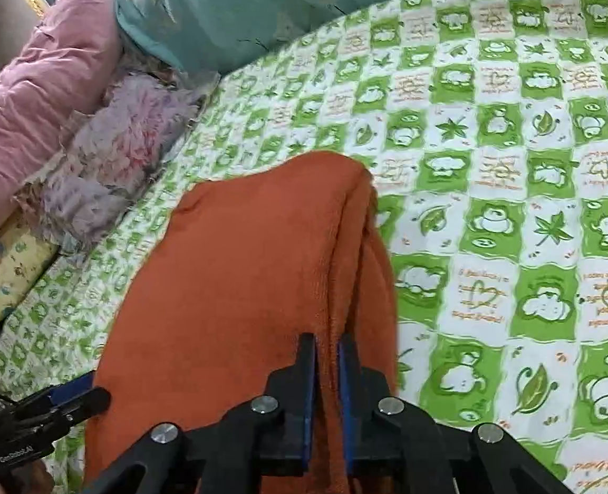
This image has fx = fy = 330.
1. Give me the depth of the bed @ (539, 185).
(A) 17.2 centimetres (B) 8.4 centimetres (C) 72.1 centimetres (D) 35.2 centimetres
(A)
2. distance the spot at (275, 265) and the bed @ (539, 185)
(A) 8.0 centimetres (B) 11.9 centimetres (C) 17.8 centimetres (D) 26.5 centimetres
(C)
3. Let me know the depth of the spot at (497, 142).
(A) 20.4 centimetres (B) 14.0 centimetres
(A)
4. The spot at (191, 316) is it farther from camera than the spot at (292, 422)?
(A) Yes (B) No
(A)
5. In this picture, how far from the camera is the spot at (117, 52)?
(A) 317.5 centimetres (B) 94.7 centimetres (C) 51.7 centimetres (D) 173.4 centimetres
(C)
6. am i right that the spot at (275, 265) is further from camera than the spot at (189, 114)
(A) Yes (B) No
(B)
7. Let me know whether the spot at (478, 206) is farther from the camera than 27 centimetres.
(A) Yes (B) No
(B)
